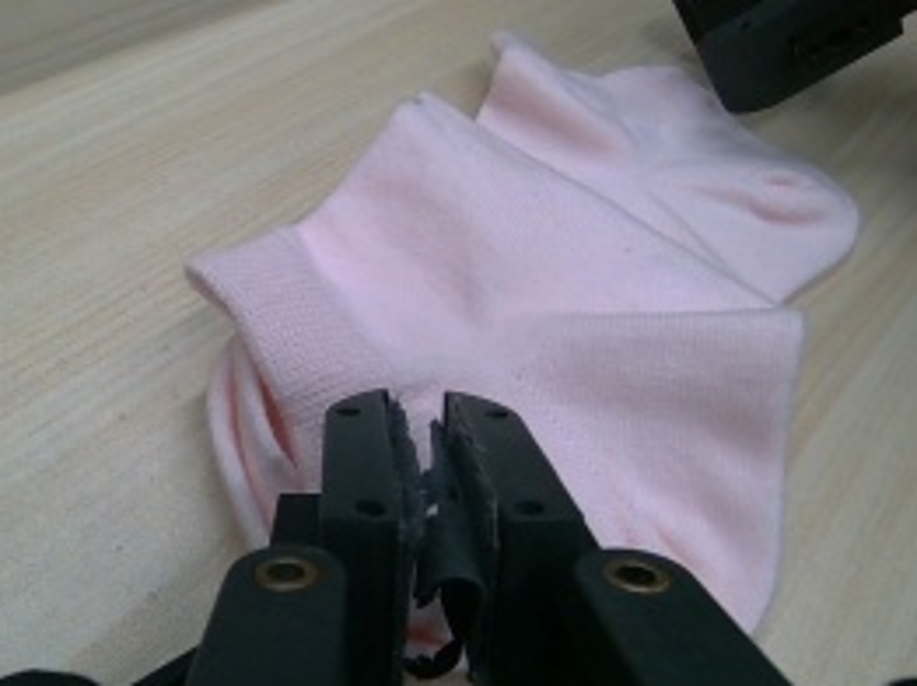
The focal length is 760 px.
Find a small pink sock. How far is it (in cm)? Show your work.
Position in the image: (631, 127)
Endpoints: (498, 48), (843, 256)
Size in pixels = sqrt((843 - 498)^2 + (256 - 48)^2) = 403 px
Real size: about 9.7 cm
Distance from the camera = focal length * real size / size in pixels = 760 * 9.7 / 403 = 18.3 cm
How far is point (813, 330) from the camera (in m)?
0.17
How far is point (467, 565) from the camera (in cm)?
6.6
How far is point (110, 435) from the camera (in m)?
0.12
